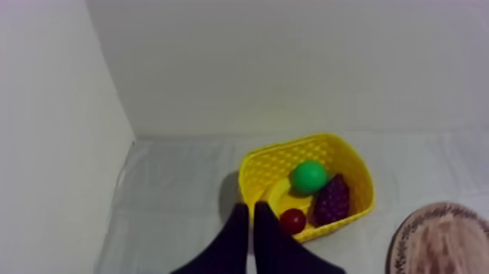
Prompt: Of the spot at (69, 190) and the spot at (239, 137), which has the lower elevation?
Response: The spot at (239, 137)

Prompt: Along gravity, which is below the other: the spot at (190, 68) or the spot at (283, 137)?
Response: The spot at (283, 137)

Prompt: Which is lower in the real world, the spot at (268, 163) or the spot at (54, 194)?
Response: The spot at (268, 163)

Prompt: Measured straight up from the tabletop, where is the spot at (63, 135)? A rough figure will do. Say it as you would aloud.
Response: Twenty-two centimetres

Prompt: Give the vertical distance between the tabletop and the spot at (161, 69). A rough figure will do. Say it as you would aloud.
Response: Nineteen centimetres

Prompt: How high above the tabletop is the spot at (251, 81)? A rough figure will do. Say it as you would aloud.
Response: Fifteen centimetres

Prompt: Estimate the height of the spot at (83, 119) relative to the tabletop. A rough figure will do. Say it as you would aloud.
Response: Nineteen centimetres

